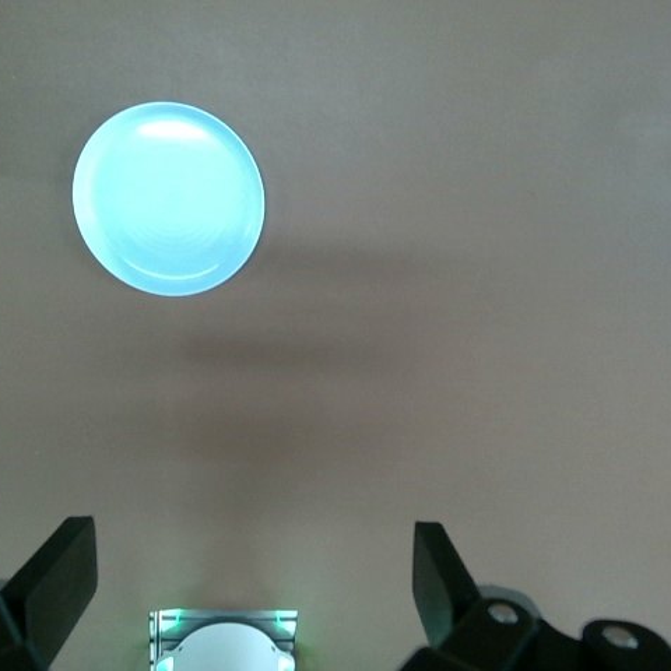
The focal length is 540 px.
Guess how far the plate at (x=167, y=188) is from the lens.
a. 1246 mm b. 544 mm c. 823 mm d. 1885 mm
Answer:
b
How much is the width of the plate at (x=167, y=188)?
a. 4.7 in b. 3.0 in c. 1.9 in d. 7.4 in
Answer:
d
